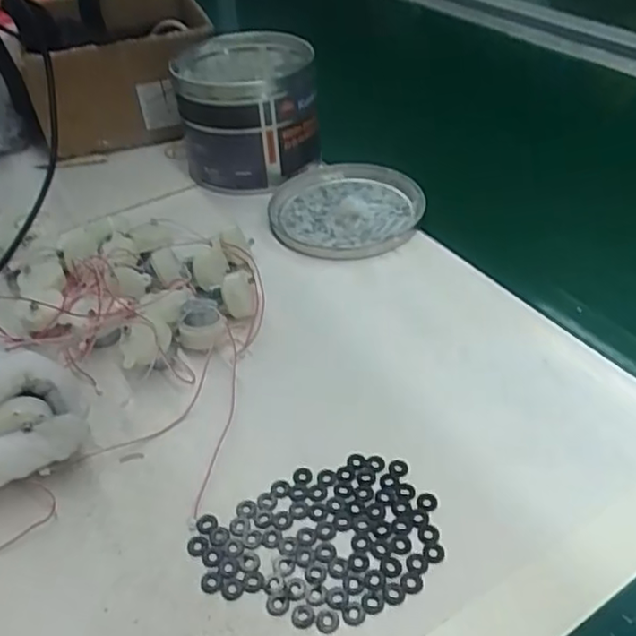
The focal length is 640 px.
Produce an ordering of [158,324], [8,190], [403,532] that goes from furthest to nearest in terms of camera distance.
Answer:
[8,190] > [158,324] > [403,532]

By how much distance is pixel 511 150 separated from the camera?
1.192m

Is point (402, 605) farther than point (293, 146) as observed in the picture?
No

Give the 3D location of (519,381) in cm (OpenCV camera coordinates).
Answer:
(12.5, 3.9, 39.6)

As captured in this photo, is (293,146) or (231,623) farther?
(293,146)

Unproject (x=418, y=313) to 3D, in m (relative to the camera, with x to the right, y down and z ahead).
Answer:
(0.070, -0.003, 0.443)

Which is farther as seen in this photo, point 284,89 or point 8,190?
point 8,190

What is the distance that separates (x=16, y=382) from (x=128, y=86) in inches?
14.99

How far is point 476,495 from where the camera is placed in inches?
13.31

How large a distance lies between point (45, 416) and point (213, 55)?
0.391 meters

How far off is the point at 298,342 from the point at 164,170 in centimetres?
28.0

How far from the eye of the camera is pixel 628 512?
32.7cm

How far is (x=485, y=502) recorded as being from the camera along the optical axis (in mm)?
335

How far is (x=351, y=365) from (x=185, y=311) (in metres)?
0.115

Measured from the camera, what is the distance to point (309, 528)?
33.0 centimetres

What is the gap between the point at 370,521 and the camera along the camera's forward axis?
0.330 m

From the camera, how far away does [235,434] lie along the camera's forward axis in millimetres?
379

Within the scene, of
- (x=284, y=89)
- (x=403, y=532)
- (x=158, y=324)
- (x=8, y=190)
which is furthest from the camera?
(x=8, y=190)

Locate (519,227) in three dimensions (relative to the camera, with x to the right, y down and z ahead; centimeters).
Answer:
(38.3, -17.2, 121.7)

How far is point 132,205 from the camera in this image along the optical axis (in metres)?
0.587

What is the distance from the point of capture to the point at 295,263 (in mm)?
505

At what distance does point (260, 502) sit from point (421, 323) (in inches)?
6.56

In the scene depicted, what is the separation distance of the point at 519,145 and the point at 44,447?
1025 mm
